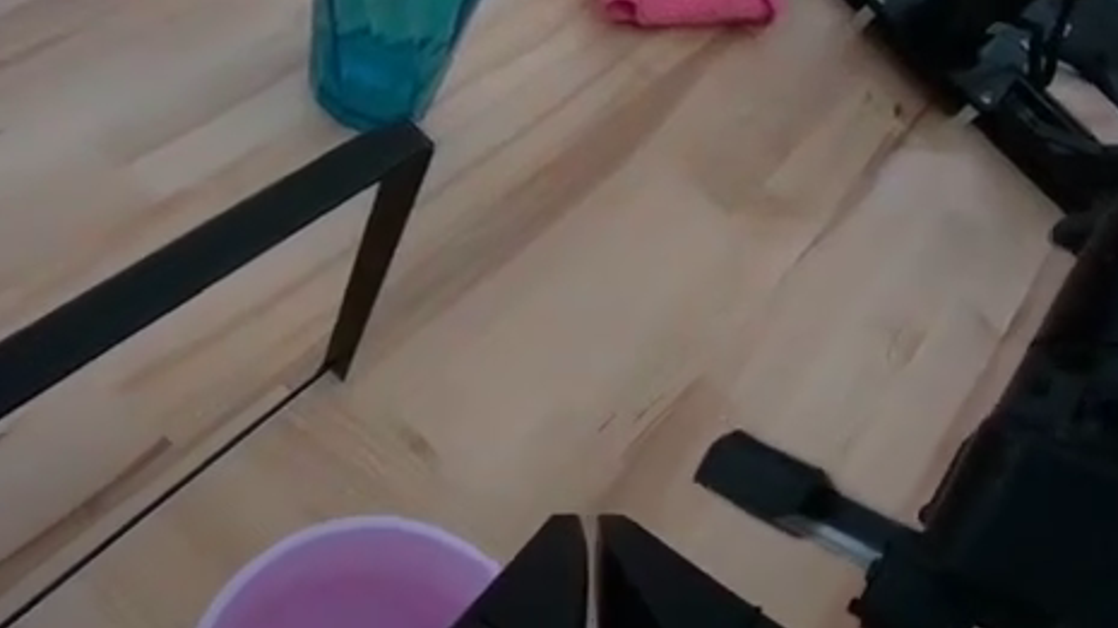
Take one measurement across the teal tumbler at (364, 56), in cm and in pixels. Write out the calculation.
Real span: about 6.6 cm
Edge pixels: (311, 56), (450, 56)
Span in pixels = 450 - 311 = 139 px
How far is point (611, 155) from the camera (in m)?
0.449
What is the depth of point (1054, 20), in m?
0.577
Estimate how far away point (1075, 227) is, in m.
0.253
